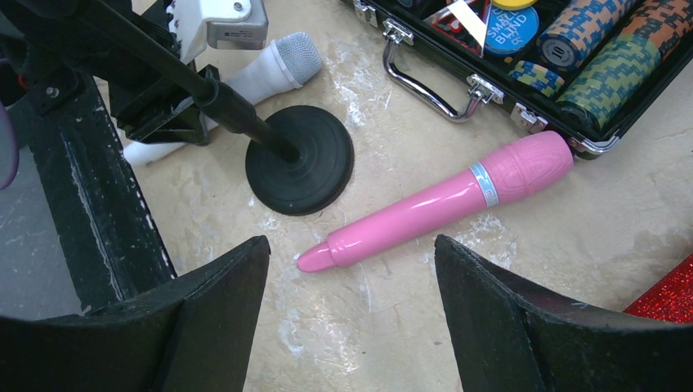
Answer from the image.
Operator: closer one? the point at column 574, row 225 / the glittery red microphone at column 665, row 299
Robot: The glittery red microphone at column 665, row 299
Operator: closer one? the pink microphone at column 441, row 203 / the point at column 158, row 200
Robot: The pink microphone at column 441, row 203
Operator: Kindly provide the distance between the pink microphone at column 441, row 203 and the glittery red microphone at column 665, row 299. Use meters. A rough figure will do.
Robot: 0.16m
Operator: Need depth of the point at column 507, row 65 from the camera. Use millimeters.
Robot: 309mm
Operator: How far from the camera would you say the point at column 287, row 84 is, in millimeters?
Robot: 343mm
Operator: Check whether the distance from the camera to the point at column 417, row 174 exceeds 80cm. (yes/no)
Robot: No
